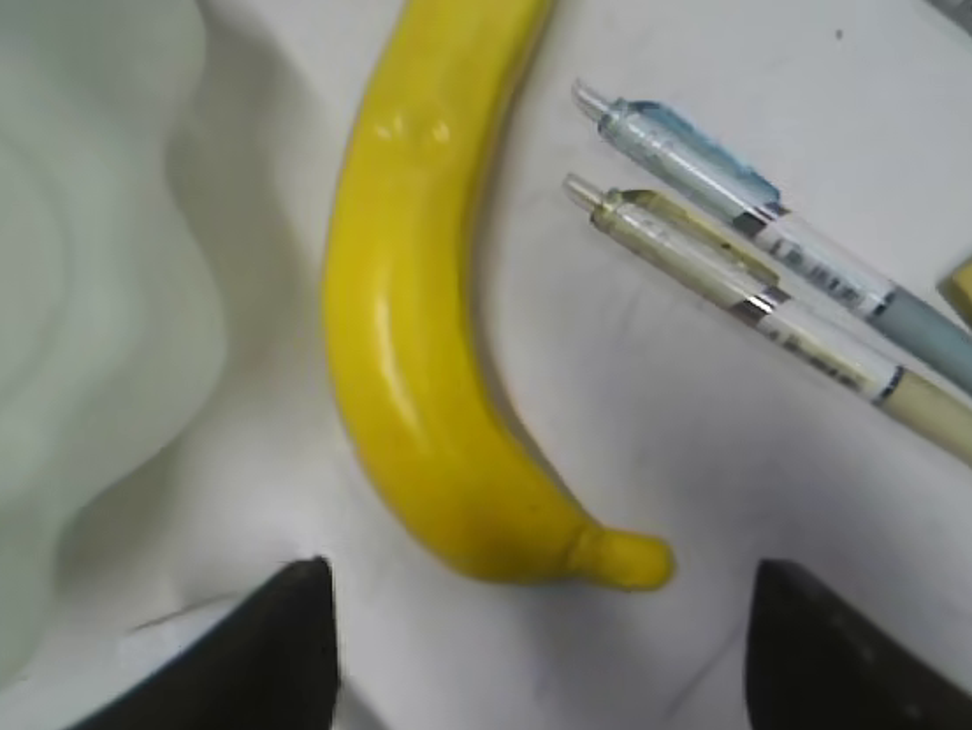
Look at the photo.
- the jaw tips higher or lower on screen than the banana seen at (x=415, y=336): lower
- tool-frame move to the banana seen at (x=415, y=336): 0.027 m left, then 0.018 m up, then 0.087 m forward
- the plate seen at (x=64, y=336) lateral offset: 0.122 m left
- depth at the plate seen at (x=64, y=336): 0.228 m
